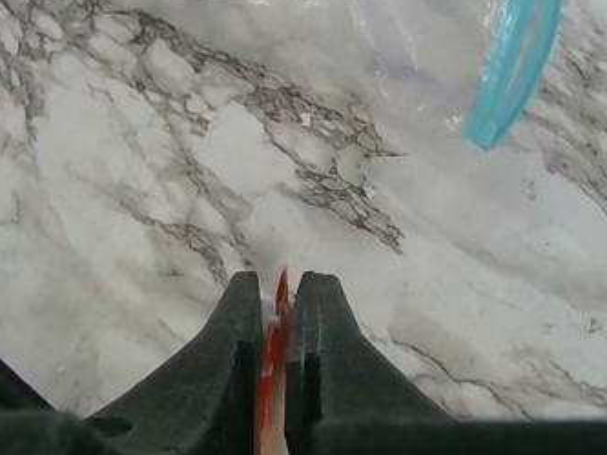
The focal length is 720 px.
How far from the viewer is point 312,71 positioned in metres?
0.41

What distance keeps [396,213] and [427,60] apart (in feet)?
0.28

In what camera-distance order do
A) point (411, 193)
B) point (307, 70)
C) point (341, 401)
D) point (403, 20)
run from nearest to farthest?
point (341, 401) < point (403, 20) < point (411, 193) < point (307, 70)

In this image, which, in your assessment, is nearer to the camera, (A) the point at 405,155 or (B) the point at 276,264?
(B) the point at 276,264

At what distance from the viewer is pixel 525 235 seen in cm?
37.7

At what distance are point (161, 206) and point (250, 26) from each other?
0.13 metres

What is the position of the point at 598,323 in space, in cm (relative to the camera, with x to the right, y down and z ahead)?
(14.9, 4.8, 35.9)

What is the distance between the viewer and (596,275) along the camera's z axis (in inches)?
14.57

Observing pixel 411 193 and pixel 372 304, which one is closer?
pixel 372 304

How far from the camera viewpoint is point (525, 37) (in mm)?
302

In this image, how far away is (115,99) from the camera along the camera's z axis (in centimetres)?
39.3

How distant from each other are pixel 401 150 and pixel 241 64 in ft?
0.34

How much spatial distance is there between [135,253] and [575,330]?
22.2cm

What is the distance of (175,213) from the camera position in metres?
0.37

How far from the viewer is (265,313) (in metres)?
0.12

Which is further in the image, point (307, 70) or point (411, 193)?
point (307, 70)

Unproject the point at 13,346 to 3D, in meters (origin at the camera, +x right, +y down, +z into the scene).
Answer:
(-0.134, 0.055, 0.336)

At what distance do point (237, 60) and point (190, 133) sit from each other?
0.05 meters

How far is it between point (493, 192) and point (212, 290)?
158 millimetres

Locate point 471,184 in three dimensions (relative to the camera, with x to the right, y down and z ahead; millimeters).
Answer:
(91, -23, 387)

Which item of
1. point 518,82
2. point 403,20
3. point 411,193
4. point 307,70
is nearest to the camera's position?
point 518,82

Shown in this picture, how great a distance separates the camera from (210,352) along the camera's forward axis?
0.10 m

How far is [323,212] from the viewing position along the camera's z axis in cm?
37.4
